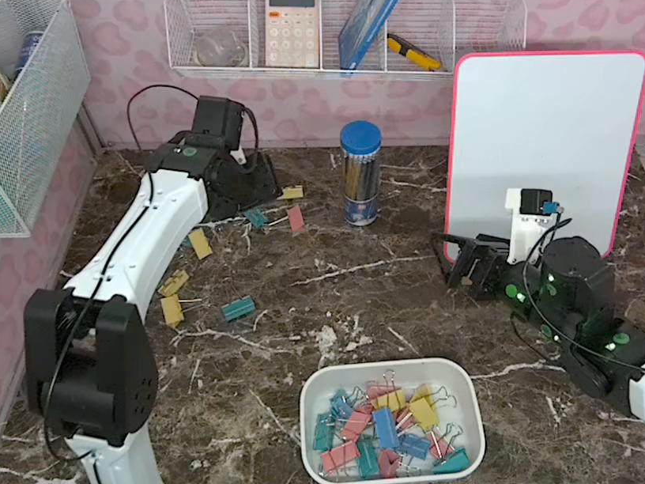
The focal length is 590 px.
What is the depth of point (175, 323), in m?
0.969
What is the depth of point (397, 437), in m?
0.821
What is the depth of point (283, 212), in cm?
111.9
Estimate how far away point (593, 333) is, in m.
0.615
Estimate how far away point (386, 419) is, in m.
0.812
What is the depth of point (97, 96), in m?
1.179
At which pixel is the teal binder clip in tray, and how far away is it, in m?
(324, 435), 0.832 m
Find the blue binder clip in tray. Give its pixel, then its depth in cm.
(389, 438), 80.1 cm
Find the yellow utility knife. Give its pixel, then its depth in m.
(421, 58), 0.989 m
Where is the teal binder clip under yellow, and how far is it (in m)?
(243, 308), 0.973 m
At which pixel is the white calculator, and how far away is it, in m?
(292, 13), 0.958 m
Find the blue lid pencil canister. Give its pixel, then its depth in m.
(361, 141), 0.966 m
